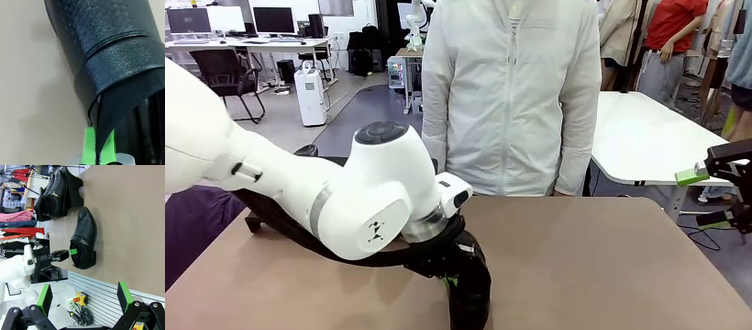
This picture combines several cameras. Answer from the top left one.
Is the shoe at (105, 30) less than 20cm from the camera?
yep
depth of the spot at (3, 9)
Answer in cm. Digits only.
22.0
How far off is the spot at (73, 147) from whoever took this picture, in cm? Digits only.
25.4
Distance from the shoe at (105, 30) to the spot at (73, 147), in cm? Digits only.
16.5
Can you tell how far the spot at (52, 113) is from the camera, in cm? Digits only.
24.5
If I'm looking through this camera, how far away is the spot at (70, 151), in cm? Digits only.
25.4
